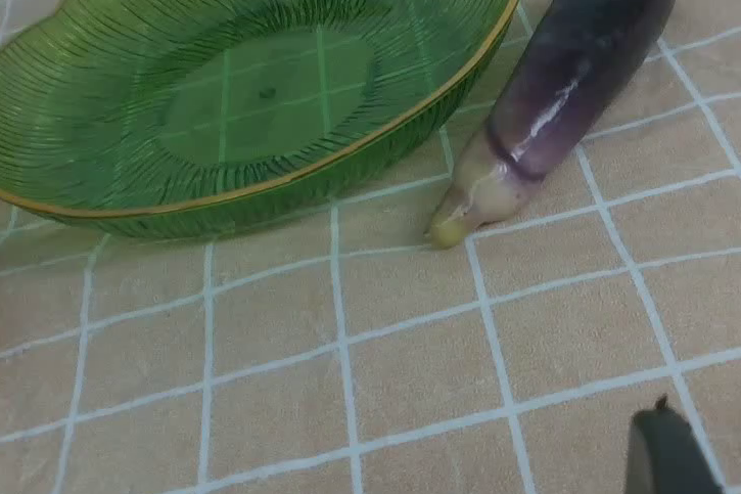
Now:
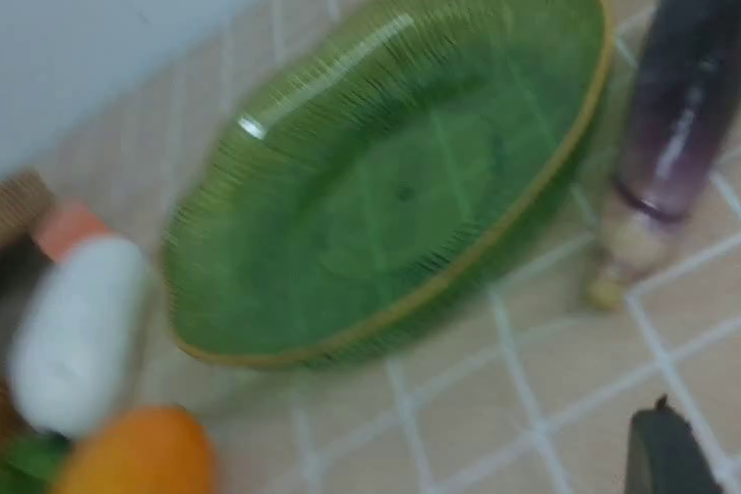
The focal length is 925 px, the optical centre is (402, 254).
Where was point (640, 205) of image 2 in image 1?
[506, 156]
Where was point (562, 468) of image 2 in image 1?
[356, 384]
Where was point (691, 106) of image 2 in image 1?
[578, 77]
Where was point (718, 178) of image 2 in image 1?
[581, 152]
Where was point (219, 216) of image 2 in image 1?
[56, 59]
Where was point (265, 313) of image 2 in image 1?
[80, 170]
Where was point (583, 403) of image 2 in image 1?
[393, 327]
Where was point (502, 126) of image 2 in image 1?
[382, 53]
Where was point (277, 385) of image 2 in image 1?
[73, 245]
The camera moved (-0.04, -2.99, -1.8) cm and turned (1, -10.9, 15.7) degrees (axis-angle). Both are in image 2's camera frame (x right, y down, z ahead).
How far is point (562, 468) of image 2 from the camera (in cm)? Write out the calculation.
In image 1: (356, 384)
Lens distortion: small
Corrected for the turn = (356, 384) rotated by (-1, 10.9, -15.7) degrees = (571, 386)
Shift in y = 386 - 468 = -82 px
Pixels from centre = 386 - 254 = 132 px
Depth = (focal length × move down - pixels from centre × move ahead) / shift = (925 × (-2.99) - 132 × (-1.8)) / (-82) = (-2765.75 - (-237.6)) / (-82) = -2528.15 / (-82) = 30.8 cm
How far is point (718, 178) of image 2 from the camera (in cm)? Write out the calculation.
In image 1: (581, 152)
Lens distortion: small
Corrected for the turn = (581, 152) rotated by (-1, 10.9, -15.7) degrees = (735, 91)
Shift in y = 91 - 178 = -87 px
Pixels from centre = 91 - 254 = -163 px
Depth = (focal length × move down - pixels from centre × move ahead) / shift = (925 × (-2.99) - (-163) × (-1.8)) / (-87) = (-2765.75 - 293.4) / (-87) = -3059.15 / (-87) = 35.2 cm
